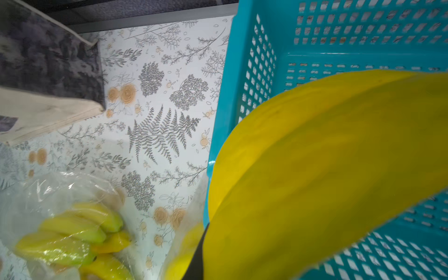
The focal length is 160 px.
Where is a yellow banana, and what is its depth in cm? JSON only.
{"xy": [92, 211], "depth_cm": 26.4}
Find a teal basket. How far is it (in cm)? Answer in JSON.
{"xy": [296, 42], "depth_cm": 21.0}
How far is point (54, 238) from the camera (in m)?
0.23
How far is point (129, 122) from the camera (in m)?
0.31
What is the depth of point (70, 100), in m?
0.28
